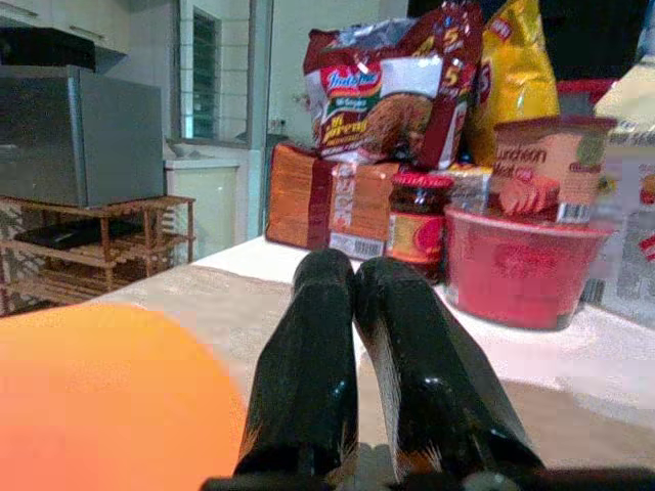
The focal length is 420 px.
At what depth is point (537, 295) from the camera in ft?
1.036

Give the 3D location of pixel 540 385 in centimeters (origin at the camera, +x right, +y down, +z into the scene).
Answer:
(13.3, 8.9, 25.0)

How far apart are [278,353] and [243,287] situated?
0.311 metres

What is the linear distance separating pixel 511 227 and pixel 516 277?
4.1 centimetres

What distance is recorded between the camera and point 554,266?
307 millimetres

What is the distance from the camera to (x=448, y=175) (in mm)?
437

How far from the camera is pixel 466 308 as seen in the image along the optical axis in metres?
0.349

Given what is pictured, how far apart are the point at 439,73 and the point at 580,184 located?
186mm

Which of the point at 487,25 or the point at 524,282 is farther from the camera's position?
the point at 487,25

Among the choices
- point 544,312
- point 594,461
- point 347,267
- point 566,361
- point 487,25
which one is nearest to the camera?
point 347,267

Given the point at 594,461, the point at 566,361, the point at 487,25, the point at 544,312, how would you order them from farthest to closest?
1. the point at 487,25
2. the point at 544,312
3. the point at 566,361
4. the point at 594,461

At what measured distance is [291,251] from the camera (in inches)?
20.11

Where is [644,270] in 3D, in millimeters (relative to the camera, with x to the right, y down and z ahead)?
(271, 25, 345)

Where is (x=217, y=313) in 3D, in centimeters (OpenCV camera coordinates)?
(-8.2, 5.5, 31.2)

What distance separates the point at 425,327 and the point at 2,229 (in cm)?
196.9

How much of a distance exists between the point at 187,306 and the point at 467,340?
0.285 metres

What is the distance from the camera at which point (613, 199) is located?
0.361 meters

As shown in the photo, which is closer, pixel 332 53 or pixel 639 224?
pixel 639 224

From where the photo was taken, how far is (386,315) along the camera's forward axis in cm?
7.4

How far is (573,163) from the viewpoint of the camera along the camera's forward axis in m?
0.295

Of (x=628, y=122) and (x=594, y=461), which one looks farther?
(x=628, y=122)

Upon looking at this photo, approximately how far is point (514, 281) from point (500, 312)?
29 millimetres

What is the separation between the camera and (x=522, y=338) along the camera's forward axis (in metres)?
0.316
